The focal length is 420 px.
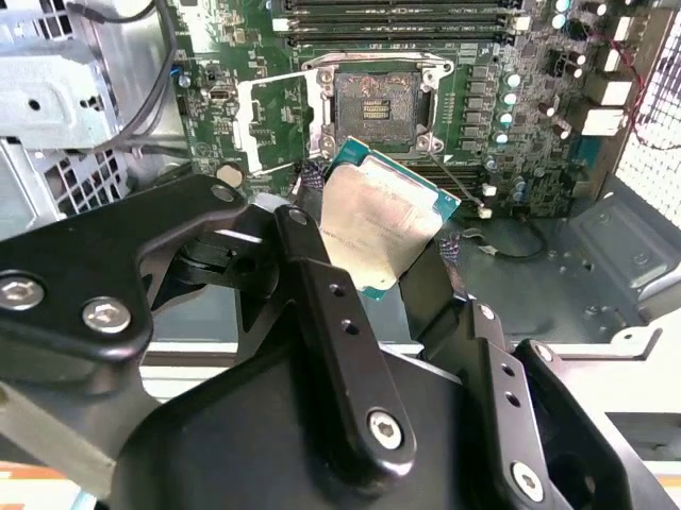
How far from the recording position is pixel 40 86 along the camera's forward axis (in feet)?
0.716

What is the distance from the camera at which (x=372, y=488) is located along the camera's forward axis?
5.8cm

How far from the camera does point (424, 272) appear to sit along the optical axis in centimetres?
14.7

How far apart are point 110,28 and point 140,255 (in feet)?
0.957

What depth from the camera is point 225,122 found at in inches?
12.22

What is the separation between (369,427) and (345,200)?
0.091 metres

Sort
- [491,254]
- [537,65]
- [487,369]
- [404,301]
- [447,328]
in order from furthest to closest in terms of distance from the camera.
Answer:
[491,254] → [537,65] → [404,301] → [447,328] → [487,369]

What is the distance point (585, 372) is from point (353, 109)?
221 mm

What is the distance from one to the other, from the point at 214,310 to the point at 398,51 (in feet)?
0.678

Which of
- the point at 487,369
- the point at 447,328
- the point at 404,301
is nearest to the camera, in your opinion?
the point at 487,369

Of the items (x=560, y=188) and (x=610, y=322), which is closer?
(x=610, y=322)

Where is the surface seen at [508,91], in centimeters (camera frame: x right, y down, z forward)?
(11.7, -11.2, 29.1)

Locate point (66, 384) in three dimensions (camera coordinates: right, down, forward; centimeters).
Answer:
(-3.8, 1.8, 5.8)

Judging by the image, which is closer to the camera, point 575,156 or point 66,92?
point 66,92

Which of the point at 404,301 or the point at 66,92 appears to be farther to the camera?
the point at 66,92

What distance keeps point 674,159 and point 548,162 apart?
0.093 meters

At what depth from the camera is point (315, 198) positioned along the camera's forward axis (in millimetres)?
130

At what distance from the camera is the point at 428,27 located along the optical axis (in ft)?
0.883

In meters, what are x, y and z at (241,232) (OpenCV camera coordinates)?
(-0.024, -0.005, 0.103)

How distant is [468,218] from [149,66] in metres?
0.271

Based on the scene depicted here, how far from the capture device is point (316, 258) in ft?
0.321

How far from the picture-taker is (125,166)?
0.349m

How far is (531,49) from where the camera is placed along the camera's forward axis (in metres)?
0.275
